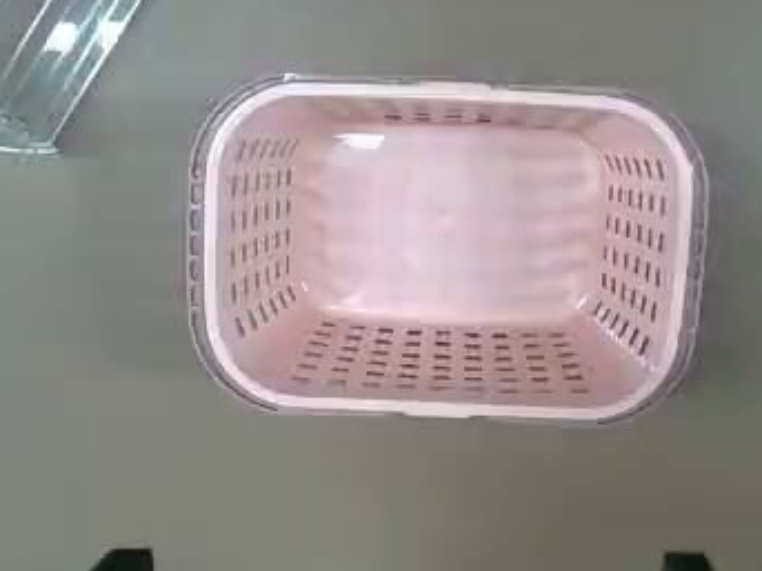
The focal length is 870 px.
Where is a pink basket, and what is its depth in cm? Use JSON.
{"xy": [427, 249], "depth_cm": 67.4}
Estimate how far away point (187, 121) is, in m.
0.66
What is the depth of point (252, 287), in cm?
57.2
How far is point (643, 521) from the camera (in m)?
0.72
